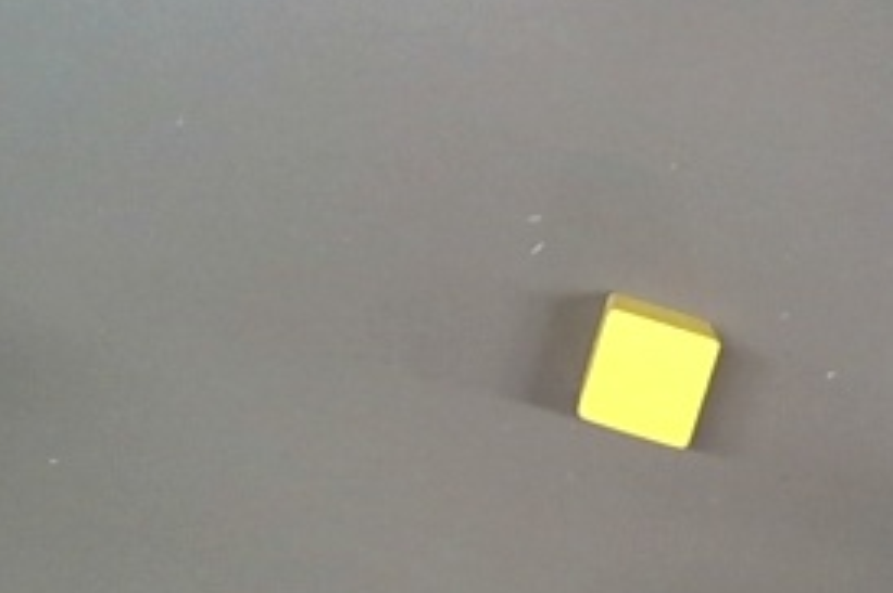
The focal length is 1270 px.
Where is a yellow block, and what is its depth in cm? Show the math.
Pixel: (653, 360)
Opposite edges: (631, 431), (668, 310)
Apparent size = √((668 − 631)² + (431 − 310)²) = 127 px
Actual size ≈ 5.4 cm
Depth = focal length × actual size / apparent size = 1270 × 5.4 / 127 = 54.0 cm
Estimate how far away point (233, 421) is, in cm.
58.4
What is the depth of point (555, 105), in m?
0.571
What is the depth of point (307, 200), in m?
0.574
